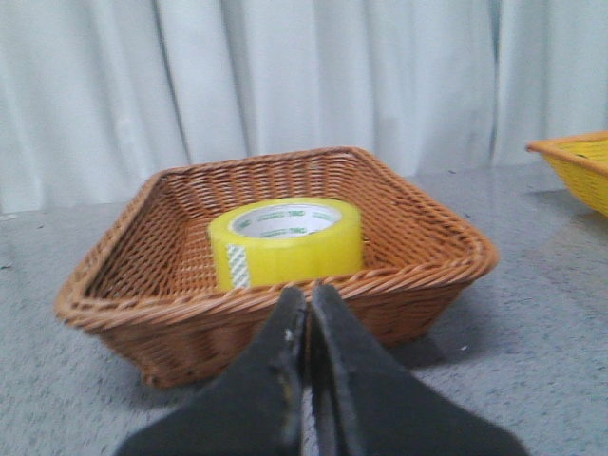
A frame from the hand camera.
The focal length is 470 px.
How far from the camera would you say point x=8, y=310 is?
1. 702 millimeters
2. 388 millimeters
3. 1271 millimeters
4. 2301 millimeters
2. 388 millimeters
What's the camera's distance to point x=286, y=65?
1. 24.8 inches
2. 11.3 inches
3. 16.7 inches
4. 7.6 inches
1. 24.8 inches
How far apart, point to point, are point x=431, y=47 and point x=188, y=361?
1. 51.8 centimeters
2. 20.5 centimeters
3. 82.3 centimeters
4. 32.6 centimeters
1. 51.8 centimeters
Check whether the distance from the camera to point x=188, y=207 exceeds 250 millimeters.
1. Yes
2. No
1. Yes
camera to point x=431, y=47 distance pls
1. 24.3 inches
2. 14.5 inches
1. 24.3 inches
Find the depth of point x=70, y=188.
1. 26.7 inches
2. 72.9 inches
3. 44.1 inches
1. 26.7 inches
